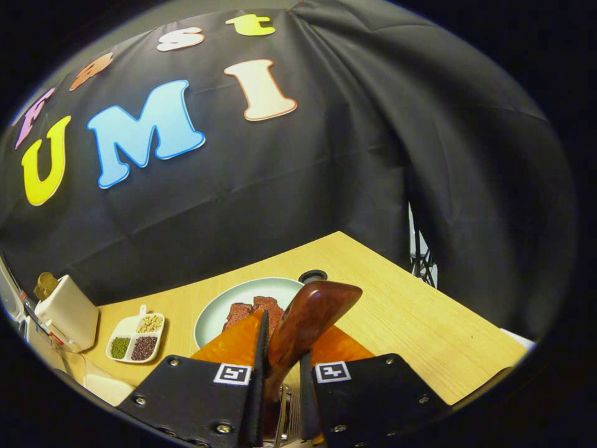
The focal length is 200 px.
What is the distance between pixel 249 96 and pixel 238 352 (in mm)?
644

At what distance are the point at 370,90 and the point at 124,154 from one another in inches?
29.65

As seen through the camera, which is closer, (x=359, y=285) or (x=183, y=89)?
(x=359, y=285)

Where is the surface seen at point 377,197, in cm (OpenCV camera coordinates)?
(24.3, -9.2, 57.9)

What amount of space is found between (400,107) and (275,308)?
2.083ft

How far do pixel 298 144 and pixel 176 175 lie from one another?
354mm

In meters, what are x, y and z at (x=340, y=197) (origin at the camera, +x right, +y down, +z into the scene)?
(0.130, -0.092, 0.606)

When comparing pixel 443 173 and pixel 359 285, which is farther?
pixel 443 173

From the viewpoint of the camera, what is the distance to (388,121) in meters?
0.474

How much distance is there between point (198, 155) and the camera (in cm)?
46.3

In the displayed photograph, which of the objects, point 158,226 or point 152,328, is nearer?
point 152,328

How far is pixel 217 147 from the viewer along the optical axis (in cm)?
47.7

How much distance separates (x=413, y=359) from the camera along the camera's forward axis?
0.150m

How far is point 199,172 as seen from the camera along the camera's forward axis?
47.4cm

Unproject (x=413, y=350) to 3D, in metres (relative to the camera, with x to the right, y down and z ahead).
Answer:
(0.141, 0.165, 0.162)

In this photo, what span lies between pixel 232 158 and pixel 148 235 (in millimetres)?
342

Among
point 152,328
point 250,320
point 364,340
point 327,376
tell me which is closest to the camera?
point 327,376

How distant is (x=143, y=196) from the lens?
1.390 ft

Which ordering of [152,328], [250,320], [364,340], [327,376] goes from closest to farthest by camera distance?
[327,376]
[250,320]
[364,340]
[152,328]

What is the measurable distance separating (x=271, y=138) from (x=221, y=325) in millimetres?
522

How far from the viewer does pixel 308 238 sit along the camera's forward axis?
61.4 centimetres

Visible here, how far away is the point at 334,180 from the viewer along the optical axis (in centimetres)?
59.0

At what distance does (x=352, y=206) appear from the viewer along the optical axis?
23.98 inches
